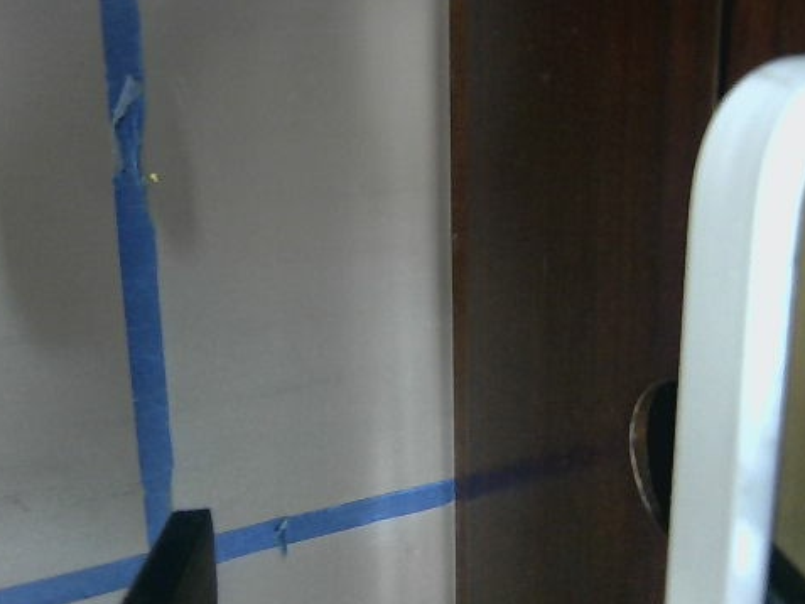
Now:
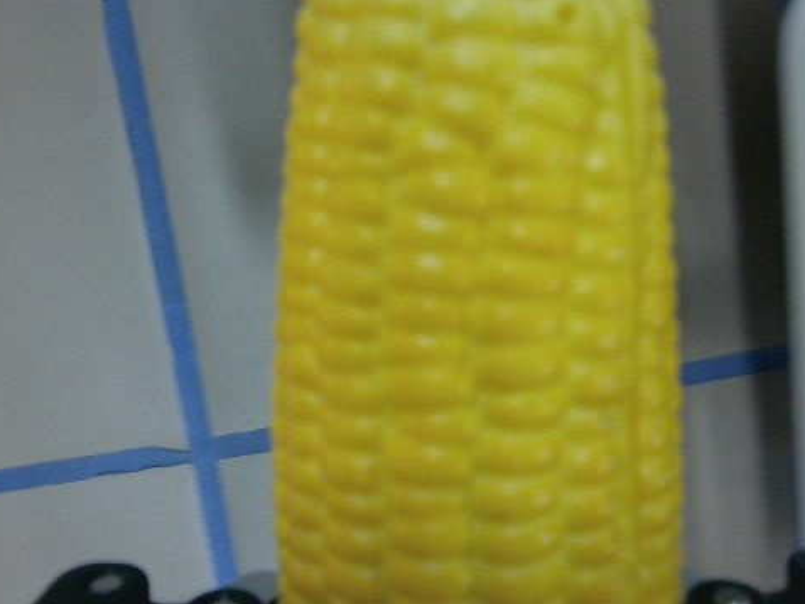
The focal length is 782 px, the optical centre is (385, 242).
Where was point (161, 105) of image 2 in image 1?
out of view
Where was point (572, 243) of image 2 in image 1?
out of view
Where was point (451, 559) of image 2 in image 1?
moved
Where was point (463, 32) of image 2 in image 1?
out of view
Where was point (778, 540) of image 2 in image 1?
out of view
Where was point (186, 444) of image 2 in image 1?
out of view
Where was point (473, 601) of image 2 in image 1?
moved
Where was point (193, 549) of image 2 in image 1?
out of view
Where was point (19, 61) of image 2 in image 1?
out of view
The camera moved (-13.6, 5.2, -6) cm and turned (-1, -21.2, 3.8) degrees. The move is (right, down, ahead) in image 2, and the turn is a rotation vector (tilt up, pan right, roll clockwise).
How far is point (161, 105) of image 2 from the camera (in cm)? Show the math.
Same point in image 1: out of view, so can't triangulate
Depth by eye ≈ 28.5 cm
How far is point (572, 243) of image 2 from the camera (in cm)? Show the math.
Same point in image 1: out of view, so can't triangulate
Depth by eye ≈ 9.3 cm
